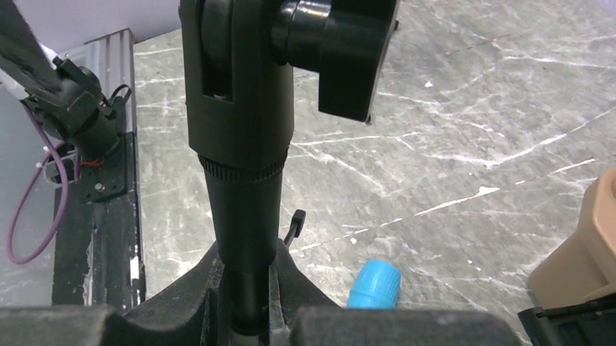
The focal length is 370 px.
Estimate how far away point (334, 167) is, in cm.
47.4
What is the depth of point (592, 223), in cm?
21.6
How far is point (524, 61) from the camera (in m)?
0.494
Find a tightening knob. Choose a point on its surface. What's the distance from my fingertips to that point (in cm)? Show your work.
Where the fingertips would meet: at (252, 245), depth: about 14.9 cm
Tightening knob: at (329, 33), depth: about 5.9 cm
Forward = object depth - fingertip depth = 5.9 - 14.9 = -9.0 cm
Right of the fingertips: about 1.6 cm
Down from the fingertips: about -4.6 cm
Straight-line distance = sqrt(forward^2 + right^2 + down^2) = sqrt((-9.0)^2 + 1.6^2 + (-4.6)^2) = 10.2 cm
